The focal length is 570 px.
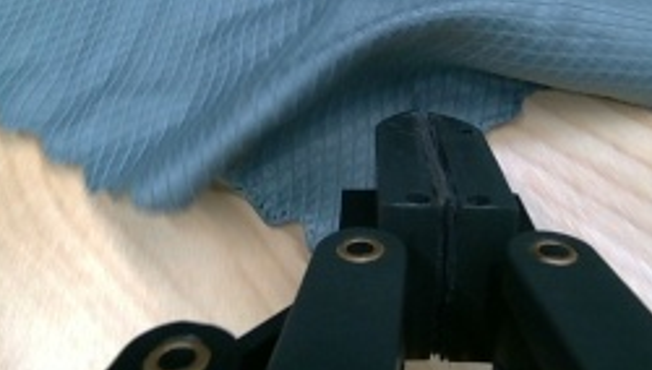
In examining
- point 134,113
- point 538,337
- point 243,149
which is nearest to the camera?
point 538,337

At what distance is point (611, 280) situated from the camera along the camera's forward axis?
6.4 cm

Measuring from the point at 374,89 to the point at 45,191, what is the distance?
71 mm

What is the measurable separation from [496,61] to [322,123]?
0.034 m

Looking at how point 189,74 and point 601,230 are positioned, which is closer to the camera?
point 601,230

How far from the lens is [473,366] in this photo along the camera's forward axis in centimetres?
10.1

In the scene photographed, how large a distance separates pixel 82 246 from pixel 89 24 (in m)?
0.055

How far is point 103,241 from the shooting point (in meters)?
0.117

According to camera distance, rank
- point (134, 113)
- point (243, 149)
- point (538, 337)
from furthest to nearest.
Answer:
point (134, 113)
point (243, 149)
point (538, 337)

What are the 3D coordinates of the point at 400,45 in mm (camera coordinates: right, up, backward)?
(14, 26, -102)

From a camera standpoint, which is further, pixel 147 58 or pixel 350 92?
pixel 147 58

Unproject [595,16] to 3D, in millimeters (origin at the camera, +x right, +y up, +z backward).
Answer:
(50, 31, -98)

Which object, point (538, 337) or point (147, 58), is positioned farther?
point (147, 58)

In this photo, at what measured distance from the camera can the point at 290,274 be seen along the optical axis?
0.364 feet

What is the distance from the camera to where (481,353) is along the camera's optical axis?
0.078 m

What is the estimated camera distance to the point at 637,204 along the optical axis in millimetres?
109

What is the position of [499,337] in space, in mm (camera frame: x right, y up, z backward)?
(24, -21, -77)

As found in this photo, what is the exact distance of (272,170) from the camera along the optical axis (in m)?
0.101

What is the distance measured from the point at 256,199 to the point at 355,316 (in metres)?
0.051

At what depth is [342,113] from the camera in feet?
0.348

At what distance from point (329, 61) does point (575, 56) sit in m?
0.044

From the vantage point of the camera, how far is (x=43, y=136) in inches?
5.02

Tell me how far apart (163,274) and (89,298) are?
0.014 metres
